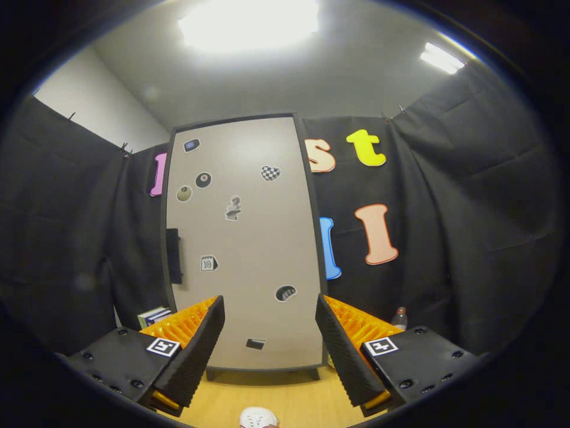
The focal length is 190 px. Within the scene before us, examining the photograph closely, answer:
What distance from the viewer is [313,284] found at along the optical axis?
411 millimetres

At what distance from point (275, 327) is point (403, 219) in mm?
846

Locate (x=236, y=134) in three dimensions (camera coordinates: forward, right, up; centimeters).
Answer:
(48.6, -13.2, 25.3)

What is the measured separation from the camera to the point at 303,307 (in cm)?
39.9

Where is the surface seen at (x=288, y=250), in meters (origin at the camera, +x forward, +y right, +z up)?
(0.425, 0.008, -0.093)

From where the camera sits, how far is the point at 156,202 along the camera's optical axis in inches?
37.74

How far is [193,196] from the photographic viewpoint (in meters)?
0.444

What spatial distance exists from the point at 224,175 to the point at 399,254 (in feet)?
2.976

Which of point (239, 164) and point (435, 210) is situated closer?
point (239, 164)

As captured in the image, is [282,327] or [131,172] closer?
[282,327]

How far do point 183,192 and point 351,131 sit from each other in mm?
1037

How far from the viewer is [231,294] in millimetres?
397

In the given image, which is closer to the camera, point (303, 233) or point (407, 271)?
point (303, 233)

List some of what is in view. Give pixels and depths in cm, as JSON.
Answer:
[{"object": "cabinet door", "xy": [252, 238], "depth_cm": 42.8}, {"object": "bottle", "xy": [399, 318], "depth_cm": 74.5}, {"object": "calendar sticker", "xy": [209, 263], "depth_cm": 41.1}]

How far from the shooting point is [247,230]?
0.431m

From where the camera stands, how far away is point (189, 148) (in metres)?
0.475

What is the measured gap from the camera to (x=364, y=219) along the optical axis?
0.926 meters

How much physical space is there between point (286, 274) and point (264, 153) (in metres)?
0.340
